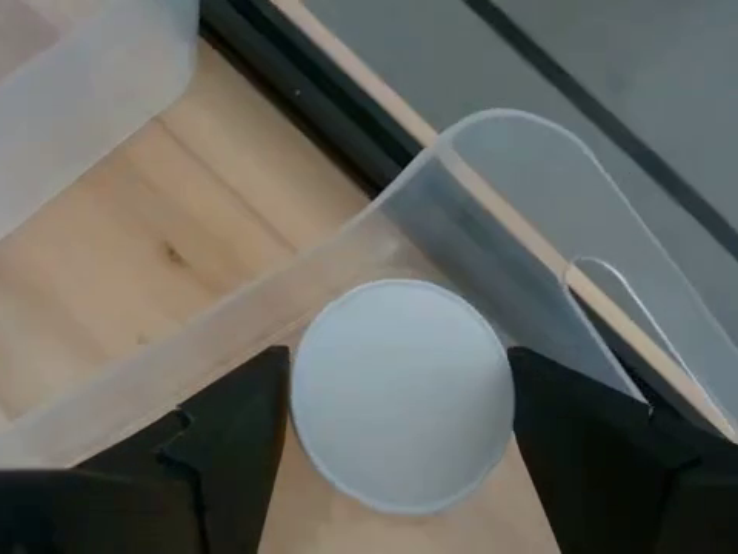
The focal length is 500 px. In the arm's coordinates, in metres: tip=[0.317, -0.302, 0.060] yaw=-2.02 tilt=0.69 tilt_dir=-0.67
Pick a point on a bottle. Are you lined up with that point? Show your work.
Bottle: at (400, 391)
Where the gripper would land if lowered straight down: (405, 365)
Error right in the picture ≈ -0.003 m
Error up in the picture ≈ -0.007 m
Picture right, in the arm's axes = (cos(yaw), sin(yaw)) = (cos(-2.02), sin(-2.02)) = (-0.434, -0.901)
Picture up, in the arm's axes = (-sin(yaw), cos(yaw)) = (0.901, -0.434)
Move = error right × picture right + error up × picture up = -0.003 × (-0.434, -0.901) + (-0.007) × (0.901, -0.434) = (-0.005, 0.006) m
New position = tip + move = (0.317, -0.302) + (-0.005, 0.006) = (0.312, -0.296) m
Distance to move = √((-0.005)² + 0.006²) = 0.008 m
Lined up (within 0.02 m)? 0.008 < 0.02, so yes
